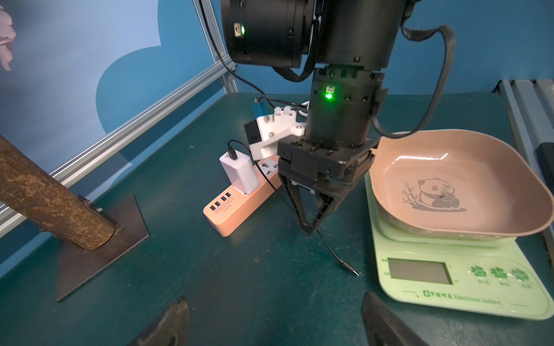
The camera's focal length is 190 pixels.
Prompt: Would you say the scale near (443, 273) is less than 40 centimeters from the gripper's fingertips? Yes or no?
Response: Yes.

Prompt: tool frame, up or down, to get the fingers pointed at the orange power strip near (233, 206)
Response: Down.

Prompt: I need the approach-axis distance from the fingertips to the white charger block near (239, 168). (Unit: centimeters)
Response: About 18.7 centimeters.

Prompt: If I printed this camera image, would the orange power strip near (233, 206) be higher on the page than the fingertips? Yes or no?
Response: Yes.

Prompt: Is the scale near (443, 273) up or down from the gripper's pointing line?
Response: Down.

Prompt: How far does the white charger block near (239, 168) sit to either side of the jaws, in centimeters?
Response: 4.7 centimeters to the left.

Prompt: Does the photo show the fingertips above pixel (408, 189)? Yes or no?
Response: No.

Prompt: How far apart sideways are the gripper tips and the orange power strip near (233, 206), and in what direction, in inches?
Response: 2.3 inches to the left.

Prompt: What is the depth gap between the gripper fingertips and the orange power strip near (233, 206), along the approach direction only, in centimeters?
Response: About 18.0 centimeters.

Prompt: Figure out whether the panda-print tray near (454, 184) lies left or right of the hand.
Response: Right.

